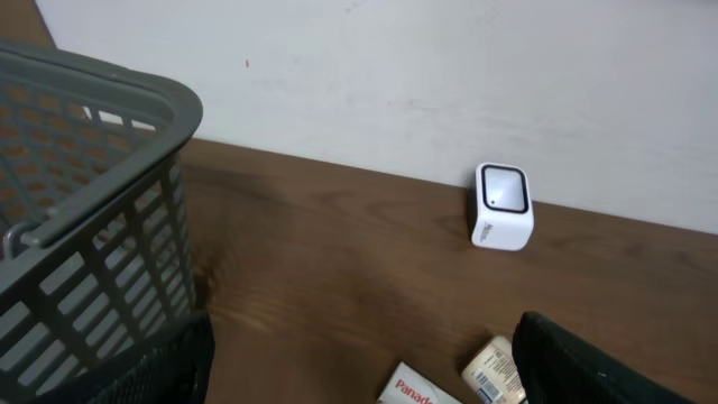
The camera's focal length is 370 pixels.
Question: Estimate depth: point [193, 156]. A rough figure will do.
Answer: 66 centimeters.

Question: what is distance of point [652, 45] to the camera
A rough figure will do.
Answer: 47 centimeters.

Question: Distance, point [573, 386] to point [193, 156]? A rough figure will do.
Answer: 69 centimeters.

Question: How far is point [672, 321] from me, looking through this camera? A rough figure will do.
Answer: 51 centimeters.

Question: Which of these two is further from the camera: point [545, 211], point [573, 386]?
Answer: Point [545, 211].

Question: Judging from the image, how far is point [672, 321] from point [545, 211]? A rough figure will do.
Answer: 24 centimeters.

